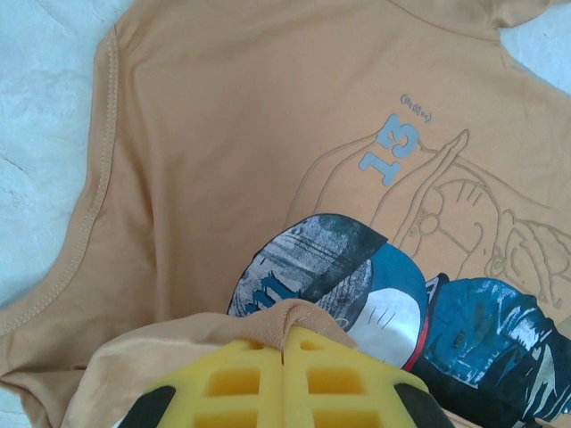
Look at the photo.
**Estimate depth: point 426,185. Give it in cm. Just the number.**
25.3

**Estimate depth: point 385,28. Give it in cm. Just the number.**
22.7

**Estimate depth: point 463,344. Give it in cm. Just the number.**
28.2

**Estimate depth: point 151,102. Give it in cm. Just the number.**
20.8

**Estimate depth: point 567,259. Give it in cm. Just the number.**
29.0

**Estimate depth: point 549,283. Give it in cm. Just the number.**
29.1

